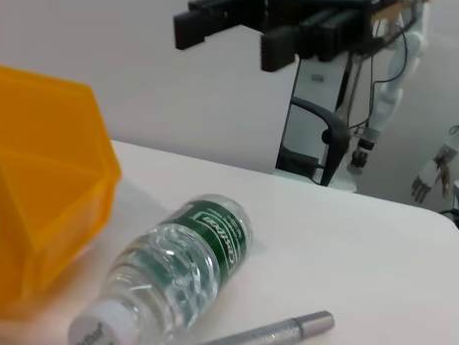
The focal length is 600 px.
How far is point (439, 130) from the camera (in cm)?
264.1
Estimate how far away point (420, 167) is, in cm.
268.0
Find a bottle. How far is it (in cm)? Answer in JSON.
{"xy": [165, 279], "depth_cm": 34.1}
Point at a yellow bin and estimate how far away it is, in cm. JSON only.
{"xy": [6, 141], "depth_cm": 45.0}
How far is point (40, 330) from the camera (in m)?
0.348
